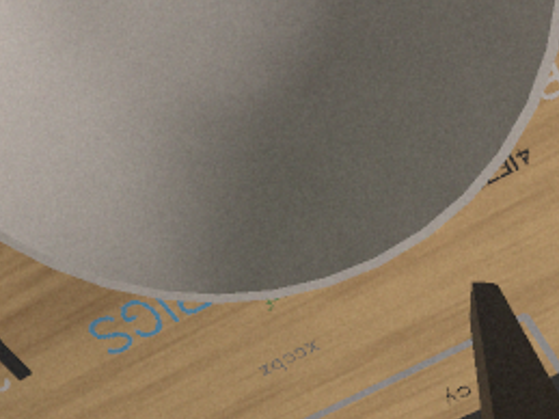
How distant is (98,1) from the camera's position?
0.253m

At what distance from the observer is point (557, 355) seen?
306 mm

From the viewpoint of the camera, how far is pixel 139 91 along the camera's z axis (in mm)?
266

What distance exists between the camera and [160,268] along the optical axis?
26.4cm

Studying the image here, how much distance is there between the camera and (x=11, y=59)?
0.257 m

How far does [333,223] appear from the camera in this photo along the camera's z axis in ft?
0.850

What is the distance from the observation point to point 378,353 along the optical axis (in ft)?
1.022

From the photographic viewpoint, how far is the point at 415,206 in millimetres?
247
